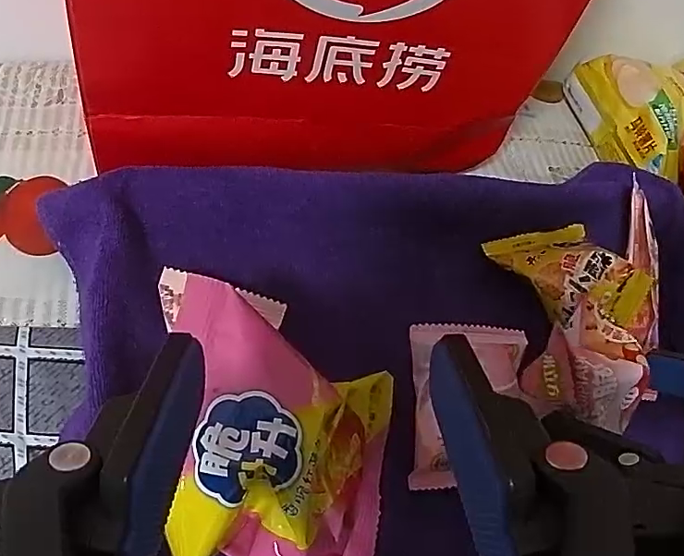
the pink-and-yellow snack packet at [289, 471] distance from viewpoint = 16.6 centimetres
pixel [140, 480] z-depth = 7.9 centimetres
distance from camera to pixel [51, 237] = 22.9 centimetres
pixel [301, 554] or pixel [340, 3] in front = pixel [301, 554]
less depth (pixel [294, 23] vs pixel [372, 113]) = pixel [294, 23]
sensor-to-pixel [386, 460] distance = 23.5 centimetres
